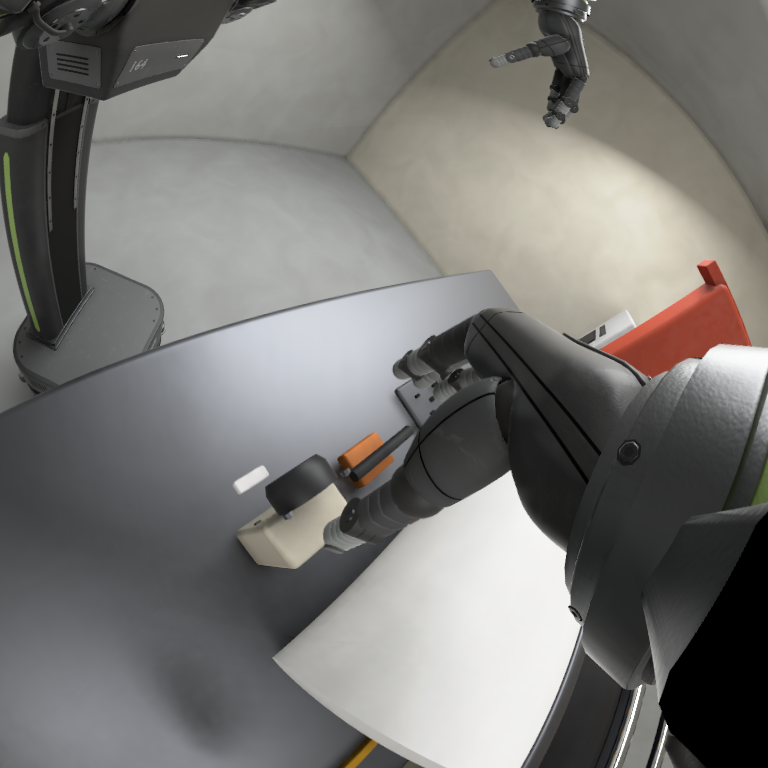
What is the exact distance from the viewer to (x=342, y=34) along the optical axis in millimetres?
1380

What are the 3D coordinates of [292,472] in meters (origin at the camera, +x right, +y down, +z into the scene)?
(-0.064, 0.062, 0.218)

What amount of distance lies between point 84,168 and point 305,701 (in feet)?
3.250

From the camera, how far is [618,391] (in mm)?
51

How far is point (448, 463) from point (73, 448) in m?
0.361

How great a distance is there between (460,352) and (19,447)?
15.95 inches

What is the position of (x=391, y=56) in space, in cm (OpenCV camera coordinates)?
(6.2, -271.2, 176.2)

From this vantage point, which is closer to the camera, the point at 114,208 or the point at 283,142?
the point at 114,208

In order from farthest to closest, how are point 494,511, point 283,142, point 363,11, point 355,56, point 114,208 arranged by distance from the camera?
point 283,142, point 355,56, point 363,11, point 114,208, point 494,511

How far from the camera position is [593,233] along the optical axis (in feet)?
6.229

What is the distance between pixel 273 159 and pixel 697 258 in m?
3.265

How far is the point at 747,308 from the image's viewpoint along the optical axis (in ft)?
4.204

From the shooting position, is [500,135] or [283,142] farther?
[283,142]

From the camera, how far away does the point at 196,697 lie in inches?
7.03

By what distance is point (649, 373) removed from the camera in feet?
2.276

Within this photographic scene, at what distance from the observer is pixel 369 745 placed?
0.731 ft

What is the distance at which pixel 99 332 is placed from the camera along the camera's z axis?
2.284 ft

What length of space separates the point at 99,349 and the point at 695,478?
1.071m

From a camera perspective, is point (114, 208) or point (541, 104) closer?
point (114, 208)

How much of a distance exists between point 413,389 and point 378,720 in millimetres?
482

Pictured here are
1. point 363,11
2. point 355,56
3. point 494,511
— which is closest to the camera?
point 494,511

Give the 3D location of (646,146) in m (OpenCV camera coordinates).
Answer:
(1.867, -1.689, 1.362)

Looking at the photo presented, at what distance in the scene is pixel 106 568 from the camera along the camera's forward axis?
19.7 centimetres
